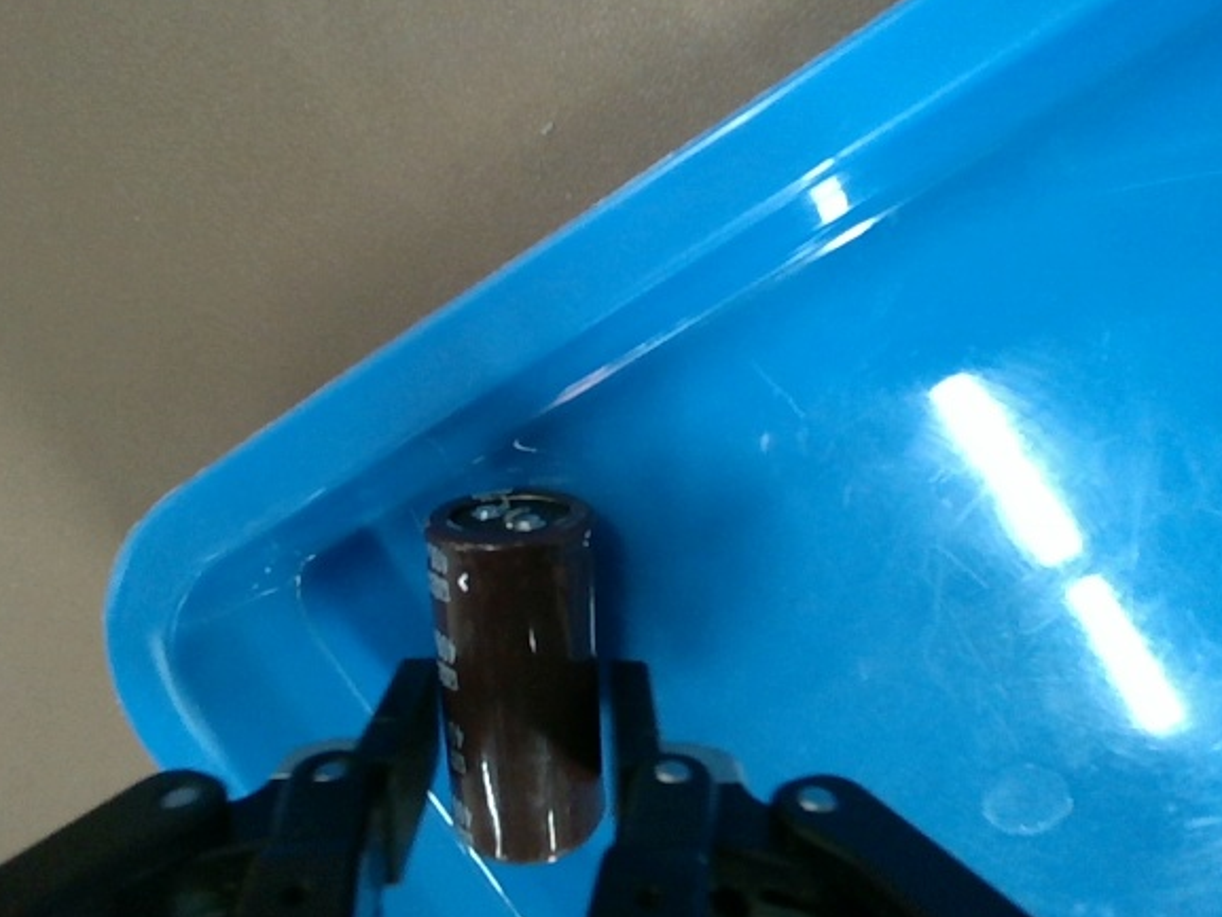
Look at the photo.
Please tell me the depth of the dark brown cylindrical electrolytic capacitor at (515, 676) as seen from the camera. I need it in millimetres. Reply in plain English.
Relative to the camera, the dark brown cylindrical electrolytic capacitor at (515, 676) sits at a depth of 133 mm.

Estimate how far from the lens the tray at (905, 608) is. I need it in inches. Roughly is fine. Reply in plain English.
The tray at (905, 608) is at a depth of 6 in.

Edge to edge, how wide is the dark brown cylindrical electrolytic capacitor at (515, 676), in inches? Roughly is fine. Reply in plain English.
A grasp on the dark brown cylindrical electrolytic capacitor at (515, 676) requires a jaw opening of about 1 in.

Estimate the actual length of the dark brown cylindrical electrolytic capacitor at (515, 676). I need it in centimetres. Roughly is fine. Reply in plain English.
In the real world, the longest dimension of the dark brown cylindrical electrolytic capacitor at (515, 676) is about 6 cm.

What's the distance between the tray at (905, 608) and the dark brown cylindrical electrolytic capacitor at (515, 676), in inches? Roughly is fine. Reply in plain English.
Measured in 3D, the distance from the tray at (905, 608) to the dark brown cylindrical electrolytic capacitor at (515, 676) is 3 in.

